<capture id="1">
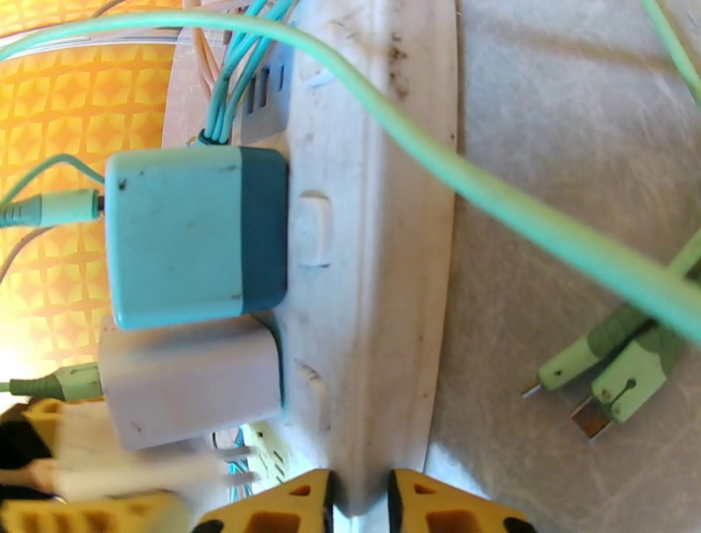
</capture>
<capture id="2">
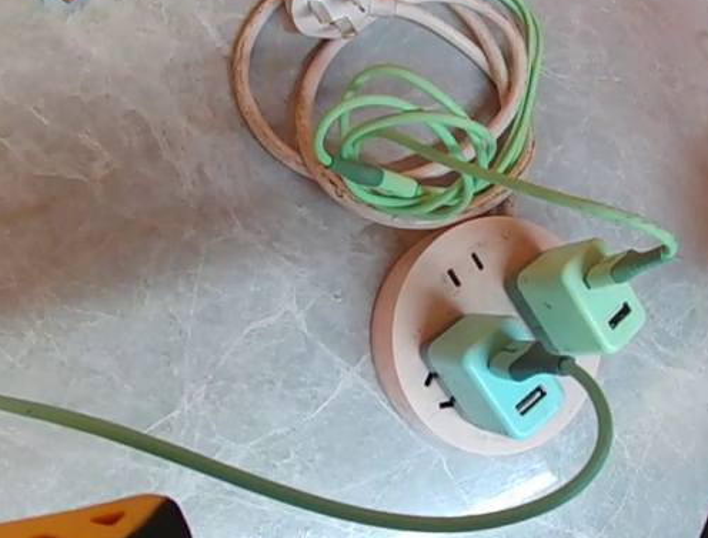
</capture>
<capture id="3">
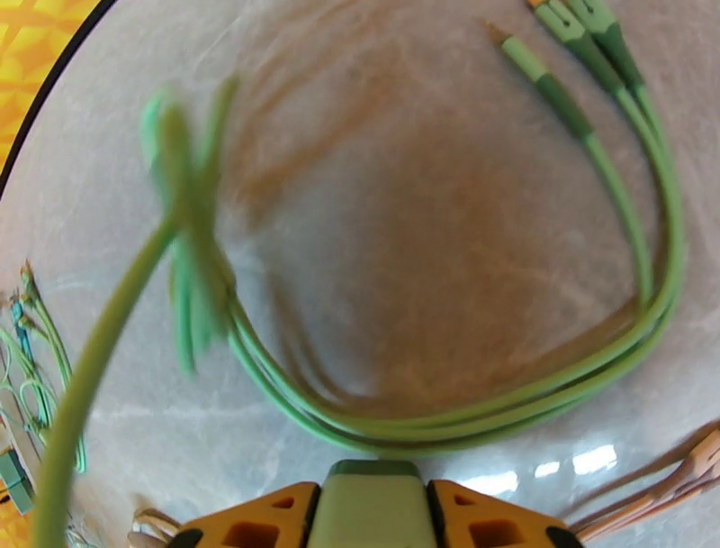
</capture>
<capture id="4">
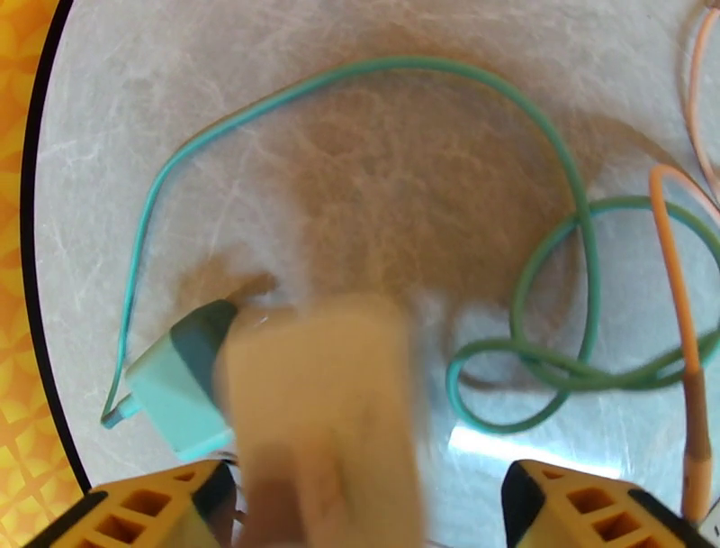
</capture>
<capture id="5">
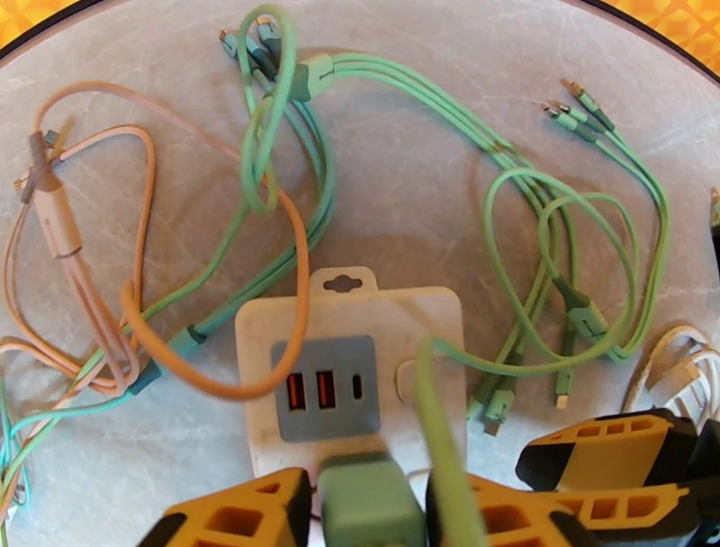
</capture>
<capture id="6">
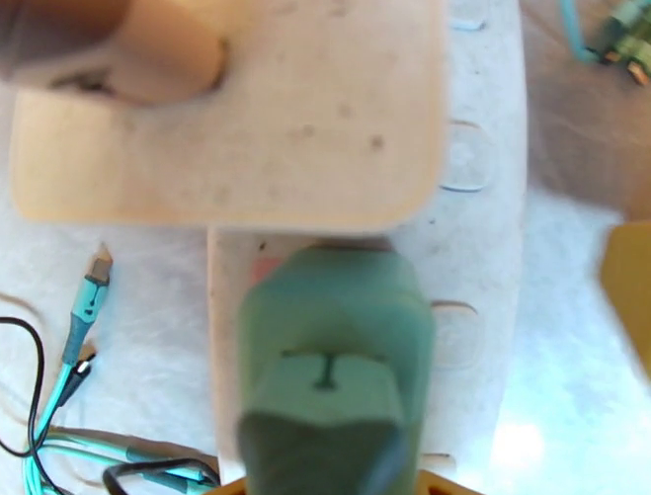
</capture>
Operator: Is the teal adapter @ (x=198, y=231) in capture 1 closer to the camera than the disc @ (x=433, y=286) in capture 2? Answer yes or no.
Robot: yes
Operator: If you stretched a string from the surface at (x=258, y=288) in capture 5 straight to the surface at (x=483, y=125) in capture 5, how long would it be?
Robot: 12.9 cm
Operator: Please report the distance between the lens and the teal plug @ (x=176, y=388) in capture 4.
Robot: 10.6 cm
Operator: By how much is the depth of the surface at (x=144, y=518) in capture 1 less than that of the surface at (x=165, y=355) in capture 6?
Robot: 6.3 cm
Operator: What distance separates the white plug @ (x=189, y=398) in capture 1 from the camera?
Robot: 8.1 cm
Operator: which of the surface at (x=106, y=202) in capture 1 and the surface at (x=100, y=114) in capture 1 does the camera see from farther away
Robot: the surface at (x=100, y=114) in capture 1
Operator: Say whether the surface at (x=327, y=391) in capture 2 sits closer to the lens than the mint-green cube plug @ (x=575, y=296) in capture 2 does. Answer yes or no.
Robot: no
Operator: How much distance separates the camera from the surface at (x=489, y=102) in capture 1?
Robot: 7.3 cm
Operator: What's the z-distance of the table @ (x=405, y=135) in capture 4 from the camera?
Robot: 9.6 cm
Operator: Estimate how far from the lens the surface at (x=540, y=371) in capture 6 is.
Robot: 12.7 cm
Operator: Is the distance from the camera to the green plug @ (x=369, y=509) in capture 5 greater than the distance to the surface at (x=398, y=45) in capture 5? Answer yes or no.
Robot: no
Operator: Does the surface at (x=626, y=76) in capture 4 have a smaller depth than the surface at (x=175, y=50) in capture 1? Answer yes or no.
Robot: yes
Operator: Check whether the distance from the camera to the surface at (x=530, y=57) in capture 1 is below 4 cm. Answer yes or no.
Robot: no
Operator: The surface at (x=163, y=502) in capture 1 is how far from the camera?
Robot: 7.9 cm
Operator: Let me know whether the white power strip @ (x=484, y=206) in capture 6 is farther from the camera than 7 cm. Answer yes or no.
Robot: yes
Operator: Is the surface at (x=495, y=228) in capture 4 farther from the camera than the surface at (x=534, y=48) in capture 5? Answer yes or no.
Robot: no
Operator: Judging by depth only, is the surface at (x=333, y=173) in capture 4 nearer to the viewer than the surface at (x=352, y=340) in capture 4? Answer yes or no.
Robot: no
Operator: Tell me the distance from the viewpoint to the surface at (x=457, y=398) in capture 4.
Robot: 11.2 cm
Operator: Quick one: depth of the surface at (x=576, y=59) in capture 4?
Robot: 7.5 cm
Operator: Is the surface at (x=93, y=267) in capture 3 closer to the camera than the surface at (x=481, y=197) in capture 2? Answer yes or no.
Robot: yes
